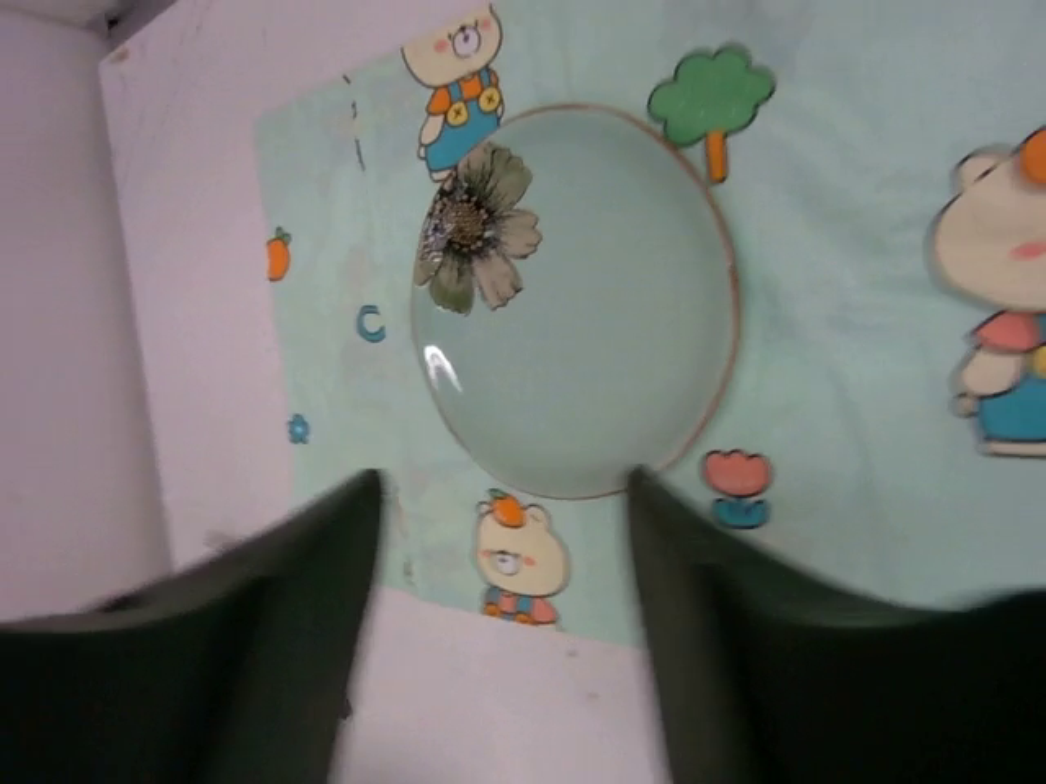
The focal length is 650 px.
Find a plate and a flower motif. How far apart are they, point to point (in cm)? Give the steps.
Plate: pixel (576, 302), depth ≈ 33.9 cm
Flower motif: pixel (474, 229), depth ≈ 36.8 cm
Gap across the image ≈ 7.2 cm
Depth gap = 36.8 - 33.9 = 2.9 cm
Total distance = sqrt(gap across the image^2 + depth gap^2) = sqrt(7.2^2 + 2.9^2) = 7.8 cm
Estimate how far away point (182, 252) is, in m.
0.587
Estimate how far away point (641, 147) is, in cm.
30.7
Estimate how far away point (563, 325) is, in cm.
34.6
